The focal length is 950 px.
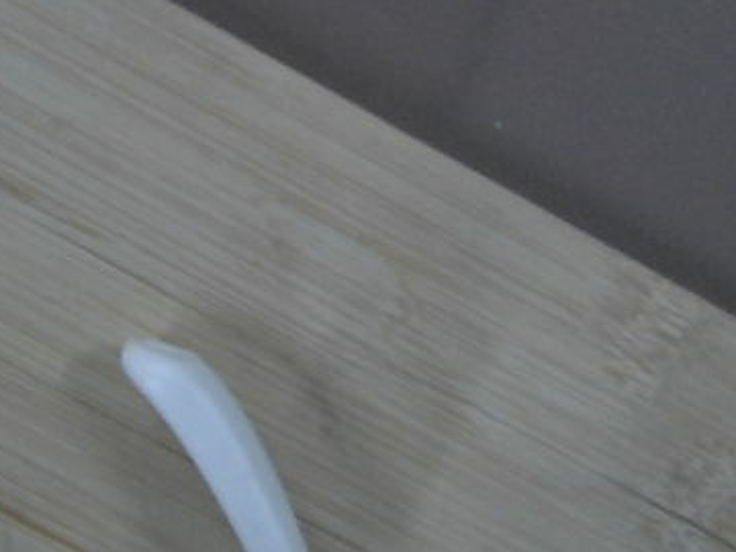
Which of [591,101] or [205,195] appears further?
[591,101]

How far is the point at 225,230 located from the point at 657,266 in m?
0.078

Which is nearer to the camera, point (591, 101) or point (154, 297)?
point (154, 297)

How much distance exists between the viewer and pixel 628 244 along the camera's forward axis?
0.176m

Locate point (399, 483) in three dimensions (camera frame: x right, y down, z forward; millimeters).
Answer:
(5, 34, 159)

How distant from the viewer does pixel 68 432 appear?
0.499ft

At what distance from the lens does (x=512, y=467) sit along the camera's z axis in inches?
6.38

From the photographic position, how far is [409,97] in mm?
169

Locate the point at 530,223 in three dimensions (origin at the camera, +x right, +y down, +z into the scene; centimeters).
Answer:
(2.6, -0.9, 15.9)

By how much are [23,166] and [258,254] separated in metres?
0.040

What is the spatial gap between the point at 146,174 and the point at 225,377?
35 millimetres

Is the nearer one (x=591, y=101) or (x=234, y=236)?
(x=234, y=236)

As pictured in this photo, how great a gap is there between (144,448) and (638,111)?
0.104 metres

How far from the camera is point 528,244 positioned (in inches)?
6.27

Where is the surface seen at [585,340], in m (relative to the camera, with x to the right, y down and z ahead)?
(0.036, 0.011, 0.162)

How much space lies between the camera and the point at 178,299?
15.2 cm

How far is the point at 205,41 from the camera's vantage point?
0.491 feet

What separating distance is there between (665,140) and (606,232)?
1.9 cm

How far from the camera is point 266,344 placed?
0.155 m

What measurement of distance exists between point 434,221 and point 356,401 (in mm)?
32

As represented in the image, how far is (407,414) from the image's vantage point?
0.159 meters
